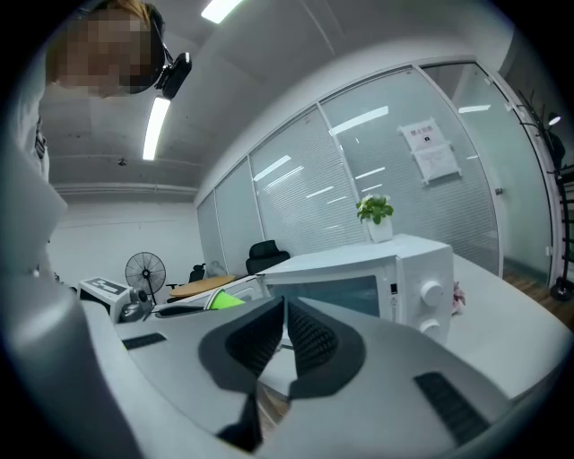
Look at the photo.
> I'm trying to tell which is farther from the camera, the cup at [224, 303] or the spot at [256, 142].
Options: the spot at [256, 142] | the cup at [224, 303]
the spot at [256, 142]
> Pick the nearer of the spot at [344, 212] and the spot at [170, 269].
Options: the spot at [170, 269] | the spot at [344, 212]
the spot at [344, 212]
> Give an estimate of the distance between the spot at [170, 269] and the spot at [242, 108].
Options: 14.66 m | 1.68 m | 3.45 m | 7.11 m
3.45 m
> From the camera's viewpoint, is the spot at [242, 108] closer in than the spot at [164, 247]?
Options: No | Yes
Yes
> I want to know how far the spot at [386, 305] is from the camera.
Options: 0.22 m | 0.46 m
0.22 m
> depth of the spot at [395, 287]
Options: 0.40 m | 0.21 m
0.21 m
